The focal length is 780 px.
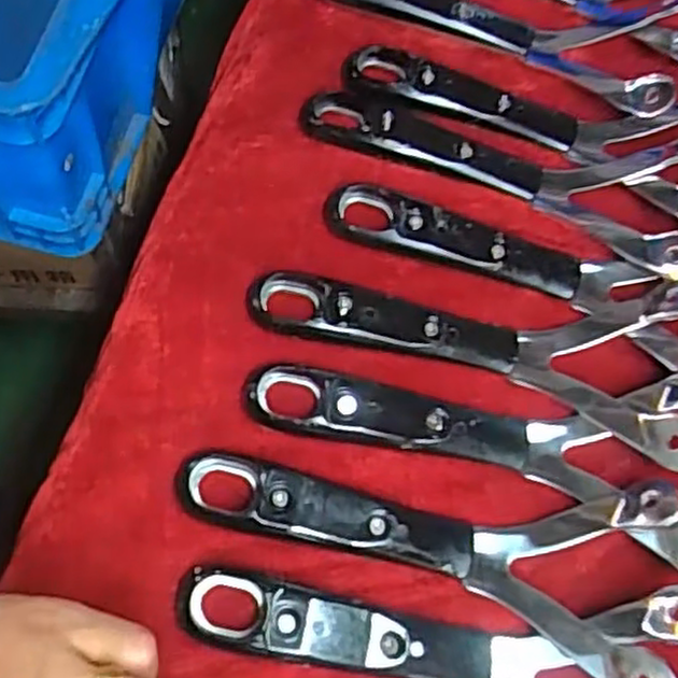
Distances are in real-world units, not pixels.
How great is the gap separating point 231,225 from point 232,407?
9.3 centimetres

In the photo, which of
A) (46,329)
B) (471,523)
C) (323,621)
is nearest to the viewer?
(323,621)

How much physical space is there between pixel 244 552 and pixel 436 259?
163 millimetres

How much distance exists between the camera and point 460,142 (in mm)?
404

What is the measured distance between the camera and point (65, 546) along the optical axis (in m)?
0.328

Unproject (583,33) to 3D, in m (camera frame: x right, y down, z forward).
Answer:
(0.139, -0.174, 0.446)

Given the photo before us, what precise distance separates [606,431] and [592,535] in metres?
0.048

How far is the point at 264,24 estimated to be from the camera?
0.435m

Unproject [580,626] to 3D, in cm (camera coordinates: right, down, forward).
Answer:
(9.6, 11.5, 32.6)

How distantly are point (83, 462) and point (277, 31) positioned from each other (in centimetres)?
25.4

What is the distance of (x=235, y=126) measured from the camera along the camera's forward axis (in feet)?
1.322

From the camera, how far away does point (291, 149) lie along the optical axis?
0.399m

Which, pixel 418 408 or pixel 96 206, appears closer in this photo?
pixel 418 408

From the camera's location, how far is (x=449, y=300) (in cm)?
37.8

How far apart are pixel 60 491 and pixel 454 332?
0.620ft

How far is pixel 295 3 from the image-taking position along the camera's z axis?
1.436ft

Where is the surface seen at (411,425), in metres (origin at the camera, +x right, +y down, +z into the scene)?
(0.031, 0.038, 0.347)

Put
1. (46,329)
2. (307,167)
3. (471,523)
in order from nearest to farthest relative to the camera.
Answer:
(471,523) → (307,167) → (46,329)

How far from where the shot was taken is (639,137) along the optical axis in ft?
1.380

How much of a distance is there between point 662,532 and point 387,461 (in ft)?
0.378

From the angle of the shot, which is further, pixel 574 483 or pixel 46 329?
pixel 46 329

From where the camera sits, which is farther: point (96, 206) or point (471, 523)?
point (96, 206)

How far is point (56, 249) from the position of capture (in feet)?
1.532
